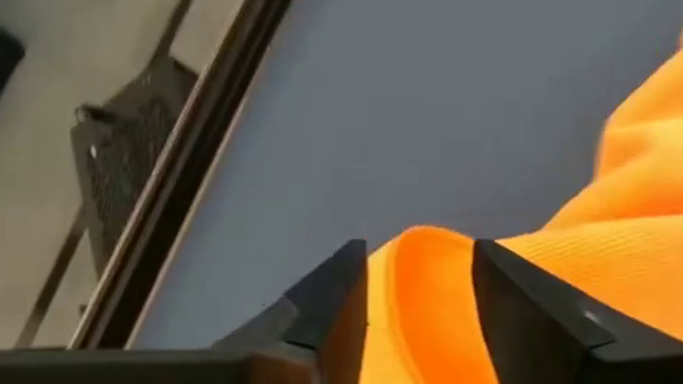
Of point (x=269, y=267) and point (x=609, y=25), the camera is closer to point (x=609, y=25).
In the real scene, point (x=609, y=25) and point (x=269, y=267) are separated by 23.0 cm, point to point.
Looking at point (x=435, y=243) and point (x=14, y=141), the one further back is point (x=14, y=141).
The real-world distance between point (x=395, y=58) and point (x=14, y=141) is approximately 236.2 cm.
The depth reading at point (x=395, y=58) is 27.0 cm.
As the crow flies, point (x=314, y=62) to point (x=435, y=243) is 17.2 cm.
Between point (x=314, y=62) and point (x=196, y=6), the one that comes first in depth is point (x=314, y=62).
